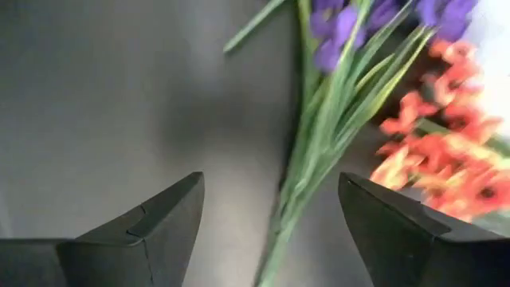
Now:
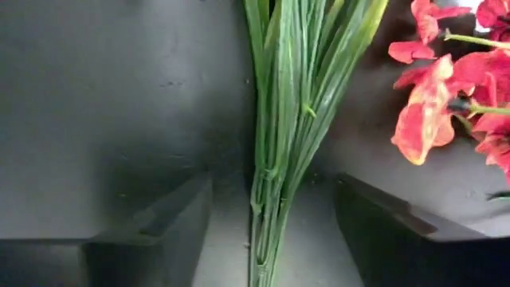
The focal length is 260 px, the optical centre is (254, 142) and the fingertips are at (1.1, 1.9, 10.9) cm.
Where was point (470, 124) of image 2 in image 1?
[414, 181]
